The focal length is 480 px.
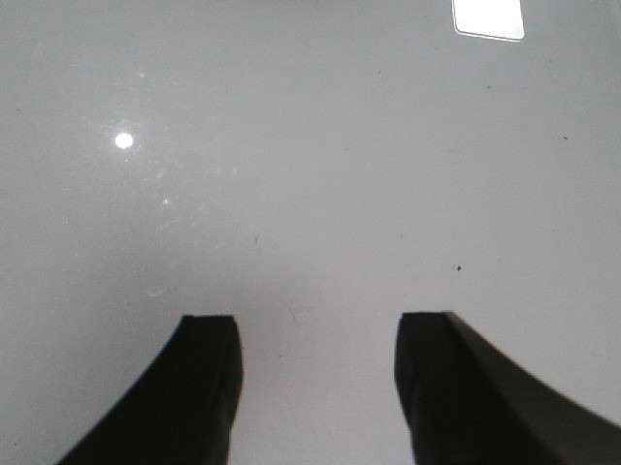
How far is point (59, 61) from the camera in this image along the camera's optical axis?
0.373m

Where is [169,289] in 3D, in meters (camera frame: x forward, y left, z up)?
(0.319, 0.092, -0.045)

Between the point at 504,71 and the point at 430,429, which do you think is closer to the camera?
the point at 430,429

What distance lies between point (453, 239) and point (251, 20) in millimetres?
250

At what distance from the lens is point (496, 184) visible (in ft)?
1.260

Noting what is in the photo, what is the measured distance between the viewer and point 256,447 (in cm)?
29.1

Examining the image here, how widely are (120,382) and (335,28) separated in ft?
1.077

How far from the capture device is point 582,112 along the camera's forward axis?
42.4 cm

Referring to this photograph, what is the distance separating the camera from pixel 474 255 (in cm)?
35.8

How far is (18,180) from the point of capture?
33.3 centimetres

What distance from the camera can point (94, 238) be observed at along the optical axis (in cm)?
32.5

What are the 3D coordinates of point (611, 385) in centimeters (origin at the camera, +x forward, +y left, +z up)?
(33.5, -21.2, -11.4)

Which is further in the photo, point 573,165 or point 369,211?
point 573,165

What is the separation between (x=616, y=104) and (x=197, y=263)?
39.3 centimetres

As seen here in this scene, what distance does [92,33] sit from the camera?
38.7 cm

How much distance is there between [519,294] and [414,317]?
27.7cm

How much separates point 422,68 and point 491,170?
108mm

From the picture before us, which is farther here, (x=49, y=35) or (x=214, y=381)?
(x=49, y=35)

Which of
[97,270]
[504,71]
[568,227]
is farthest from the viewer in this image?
[504,71]

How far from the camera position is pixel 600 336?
34.7cm

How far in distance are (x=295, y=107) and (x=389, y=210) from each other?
0.373 ft

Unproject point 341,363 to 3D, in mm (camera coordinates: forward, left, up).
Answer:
(316, -22, -94)

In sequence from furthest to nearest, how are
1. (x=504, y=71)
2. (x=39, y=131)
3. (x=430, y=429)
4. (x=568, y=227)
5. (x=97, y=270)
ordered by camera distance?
(x=504, y=71) → (x=568, y=227) → (x=39, y=131) → (x=97, y=270) → (x=430, y=429)
